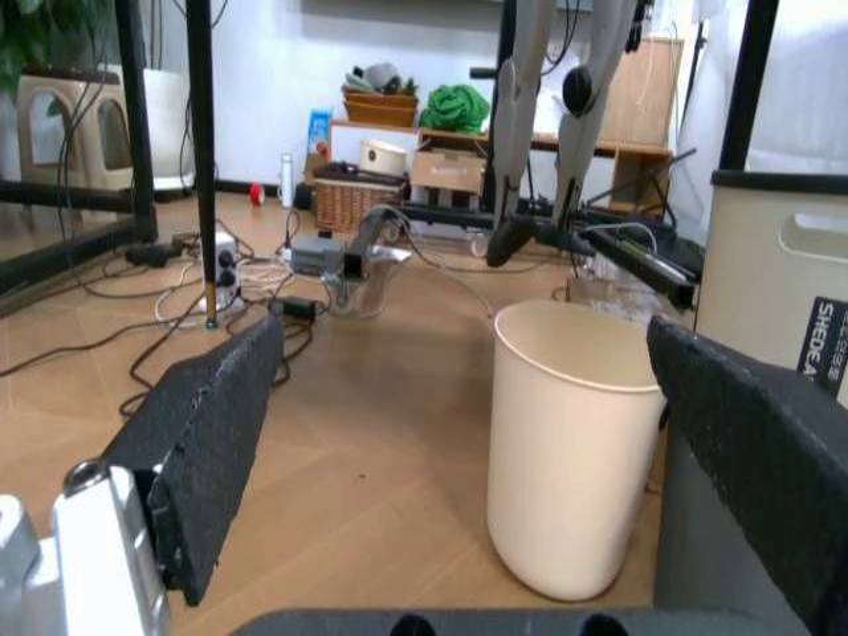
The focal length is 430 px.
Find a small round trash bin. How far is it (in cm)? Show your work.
Position in the image: (578, 400)
Edge pixels: (491, 447), (652, 455)
Span in the image = √((652 - 491)² + (455 - 447)²) = 161 px
Real span ≈ 18.9 cm
Distance from the camera = focal length × real span / span in the image = 430 × 18.9 / 161 = 50.5 cm
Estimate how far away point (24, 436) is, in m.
0.73
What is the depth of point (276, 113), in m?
2.54
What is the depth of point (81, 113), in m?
1.77
